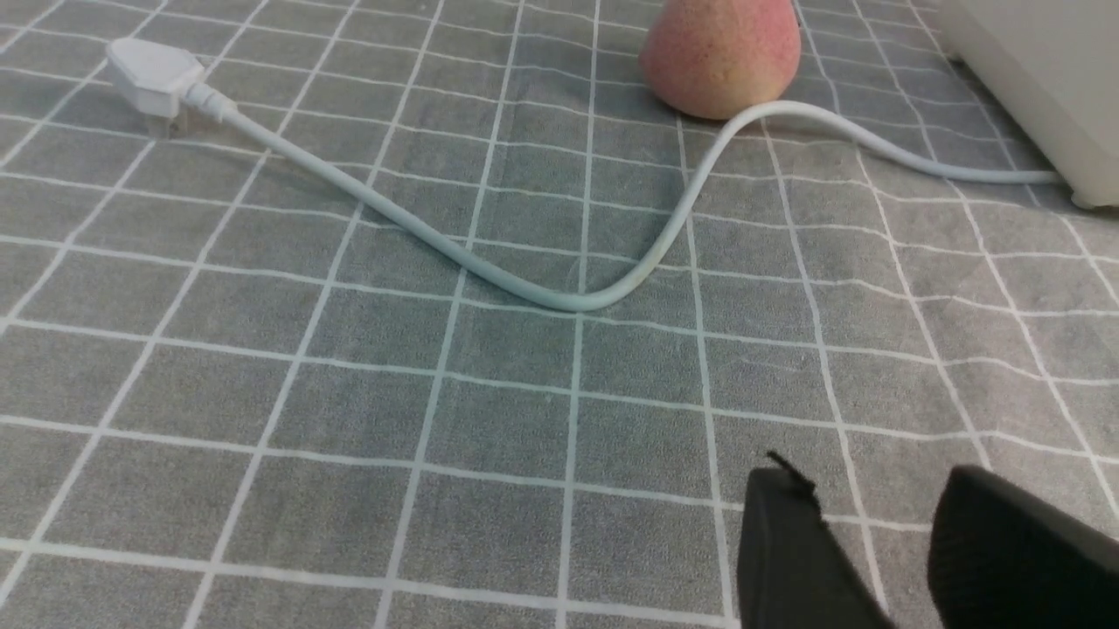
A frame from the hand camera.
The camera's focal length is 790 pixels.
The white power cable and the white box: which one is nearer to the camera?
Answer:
Closer: the white power cable
